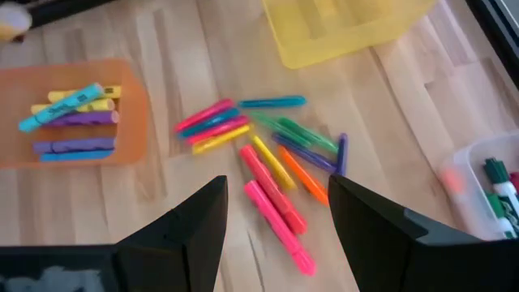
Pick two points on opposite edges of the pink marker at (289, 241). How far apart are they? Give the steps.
Physical size ~ 12.3 cm
Opposite edges: (248, 183), (313, 274)
Size in the image = sqrt((313 - 248)**2 + (274 - 183)**2) = 112 px
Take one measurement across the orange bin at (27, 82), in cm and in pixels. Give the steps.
Physical size ~ 12.9 cm
Opposite edges: (72, 64), (75, 165)
Size in the image = sqrt((75 - 72)**2 + (165 - 64)**2) = 101 px
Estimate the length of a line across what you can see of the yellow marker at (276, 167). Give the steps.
Physical size ~ 8.3 cm
Opposite edges: (253, 135), (292, 188)
Size in the image = sqrt((292 - 253)**2 + (188 - 135)**2) = 66 px
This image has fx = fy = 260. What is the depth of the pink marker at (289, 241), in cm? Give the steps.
Depth = focal length * physical size / size in the image = 260 * 12.3 / 112 = 28.6 cm
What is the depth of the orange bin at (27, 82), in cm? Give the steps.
Depth = focal length * physical size / size in the image = 260 * 12.9 / 101 = 33.2 cm
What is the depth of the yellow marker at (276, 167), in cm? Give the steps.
Depth = focal length * physical size / size in the image = 260 * 8.3 / 66 = 32.7 cm
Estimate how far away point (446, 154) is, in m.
0.307
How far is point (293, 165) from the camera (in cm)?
32.1
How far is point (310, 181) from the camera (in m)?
0.313
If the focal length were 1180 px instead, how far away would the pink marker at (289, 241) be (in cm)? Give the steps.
Depth = focal length * physical size / size in the image = 1180 * 12.3 / 112 = 129.6 cm
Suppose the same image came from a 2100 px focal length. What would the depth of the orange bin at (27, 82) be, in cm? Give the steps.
Depth = focal length * physical size / size in the image = 2100 * 12.9 / 101 = 268.2 cm
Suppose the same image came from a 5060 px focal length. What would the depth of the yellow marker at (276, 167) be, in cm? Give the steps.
Depth = focal length * physical size / size in the image = 5060 * 8.3 / 66 = 636.3 cm
